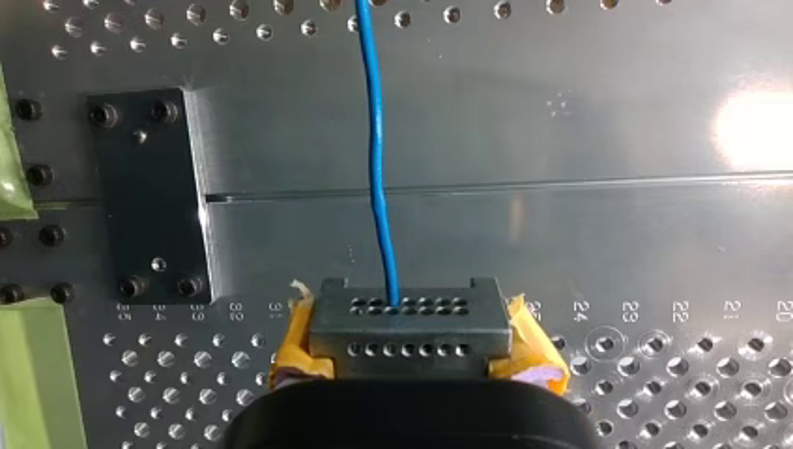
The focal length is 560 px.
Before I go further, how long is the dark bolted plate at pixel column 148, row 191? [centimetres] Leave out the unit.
9.9
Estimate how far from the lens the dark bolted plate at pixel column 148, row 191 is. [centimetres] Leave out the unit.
26.2
